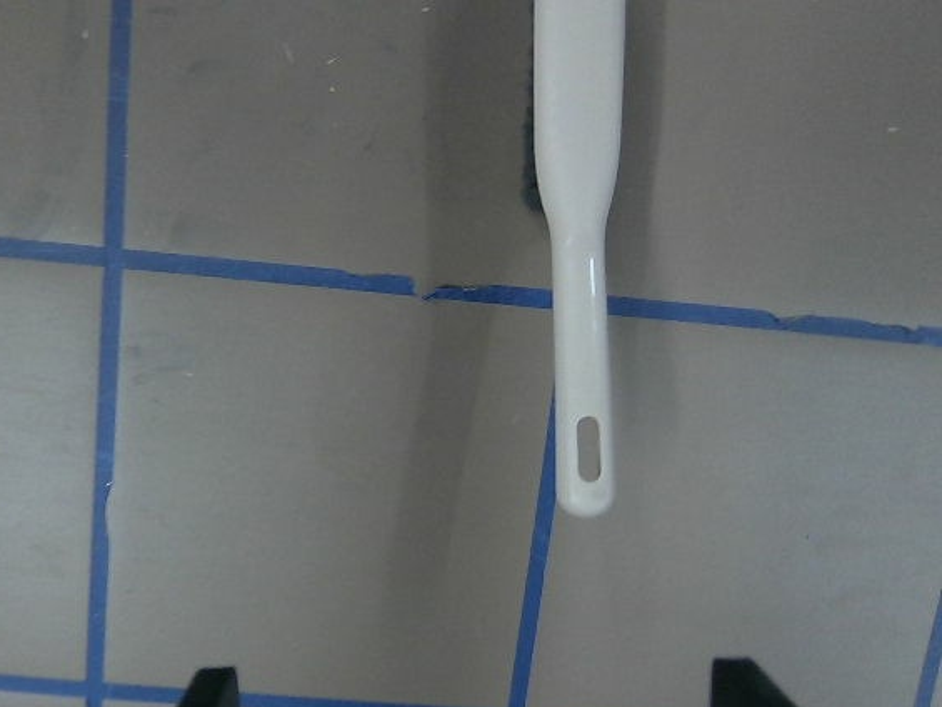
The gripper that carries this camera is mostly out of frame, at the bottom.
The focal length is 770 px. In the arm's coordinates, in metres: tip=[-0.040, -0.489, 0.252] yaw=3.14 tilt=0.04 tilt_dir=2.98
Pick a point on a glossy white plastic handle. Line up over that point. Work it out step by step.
Glossy white plastic handle: at (577, 32)
Where the gripper would land: (418, 457)
Offset right in the image ~ 0.071 m
Offset up in the image ~ 0.194 m
Image right, in the arm's axes = (cos(yaw), sin(yaw)) = (cos(3.14), sin(3.14)) = (-1.000, 0.002)
Image up, in the arm's axes = (-sin(yaw), cos(yaw)) = (-0.002, -1.000)
Move = offset right * image right + offset up * image up = 0.071 * (-1.000, 0.002) + 0.194 * (-0.002, -1.000) = (-0.071, -0.194) m
Goal = tip + move = (-0.040, -0.489) + (-0.071, -0.194) = (-0.111, -0.683) m
Length of the move = sqrt((-0.071)**2 + (-0.194)**2) = 0.207 m
Lined up before the move (within 0.02 m)? 0.207 >= 0.02, so no
